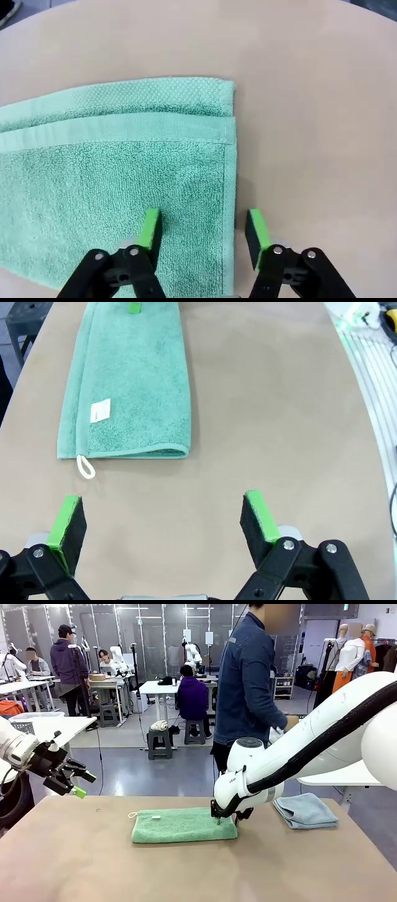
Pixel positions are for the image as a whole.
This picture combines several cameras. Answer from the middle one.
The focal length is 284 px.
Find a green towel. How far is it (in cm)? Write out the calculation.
Location: (133, 379)
Opposite edges: (69, 374), (188, 373)
Apparent size = √((188 - 69)² + (374 - 373)²) = 119 px
Actual size ≈ 18.6 cm
Distance = focal length × actual size / apparent size = 284 × 18.6 / 119 = 44.4 cm
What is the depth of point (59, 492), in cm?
33.9
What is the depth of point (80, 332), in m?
0.479
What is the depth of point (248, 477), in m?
0.350
